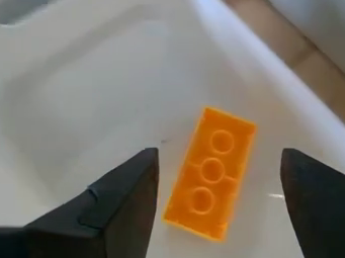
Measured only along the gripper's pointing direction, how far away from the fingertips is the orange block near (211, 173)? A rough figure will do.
Around 0.05 m
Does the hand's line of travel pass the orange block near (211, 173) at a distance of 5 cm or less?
Yes
